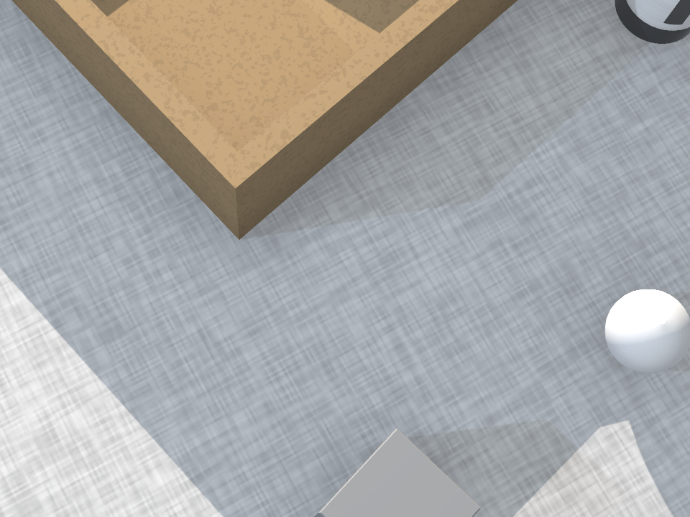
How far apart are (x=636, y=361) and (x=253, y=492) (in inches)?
7.36

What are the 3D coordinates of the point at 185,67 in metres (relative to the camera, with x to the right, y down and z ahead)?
(-0.081, -0.098, 0.546)

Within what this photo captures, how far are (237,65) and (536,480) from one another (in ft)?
0.83

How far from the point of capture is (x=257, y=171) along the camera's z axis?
459mm

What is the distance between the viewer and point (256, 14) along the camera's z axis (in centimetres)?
55.7

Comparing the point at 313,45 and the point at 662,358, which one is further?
the point at 313,45

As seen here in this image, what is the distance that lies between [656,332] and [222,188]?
20.7 centimetres

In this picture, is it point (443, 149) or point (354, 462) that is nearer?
point (354, 462)

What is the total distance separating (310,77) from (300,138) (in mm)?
91

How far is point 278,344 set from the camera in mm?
513

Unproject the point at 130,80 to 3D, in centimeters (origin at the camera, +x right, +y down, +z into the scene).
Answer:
(-9.3, -7.8, 46.5)

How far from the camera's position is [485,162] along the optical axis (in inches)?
21.52

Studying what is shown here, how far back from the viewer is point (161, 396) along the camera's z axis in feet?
1.65

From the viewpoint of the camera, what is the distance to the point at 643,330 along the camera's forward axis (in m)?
0.49

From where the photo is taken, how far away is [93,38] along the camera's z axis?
0.47 metres

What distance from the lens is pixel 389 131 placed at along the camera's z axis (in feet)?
1.80

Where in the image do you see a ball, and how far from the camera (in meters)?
(647,331), 0.488 meters
